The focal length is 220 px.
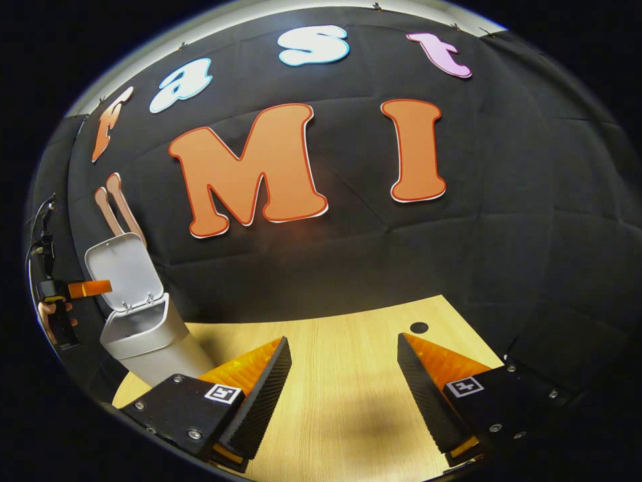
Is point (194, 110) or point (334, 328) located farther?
point (334, 328)

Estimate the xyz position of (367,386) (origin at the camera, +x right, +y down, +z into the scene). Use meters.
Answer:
(0.100, 0.375, 0.379)

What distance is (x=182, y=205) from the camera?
0.491 m

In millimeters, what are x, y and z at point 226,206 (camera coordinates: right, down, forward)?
(-232, -96, 487)

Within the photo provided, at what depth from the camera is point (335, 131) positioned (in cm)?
42.3

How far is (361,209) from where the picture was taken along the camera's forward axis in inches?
19.74

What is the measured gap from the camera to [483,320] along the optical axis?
61.5cm

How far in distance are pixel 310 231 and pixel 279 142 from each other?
251 millimetres

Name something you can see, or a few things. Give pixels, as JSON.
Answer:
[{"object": "bin", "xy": [143, 334]}, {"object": "wooden table", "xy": [341, 415]}]

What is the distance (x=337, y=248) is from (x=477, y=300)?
1.864 ft

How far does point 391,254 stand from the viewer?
1.823 feet

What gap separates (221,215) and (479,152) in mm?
712

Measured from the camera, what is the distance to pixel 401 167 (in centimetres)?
45.8

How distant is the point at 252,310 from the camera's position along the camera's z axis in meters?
0.630

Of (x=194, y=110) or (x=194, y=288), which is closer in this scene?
(x=194, y=110)

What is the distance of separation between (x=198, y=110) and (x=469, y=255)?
35.31 inches

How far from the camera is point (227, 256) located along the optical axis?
54.9 centimetres
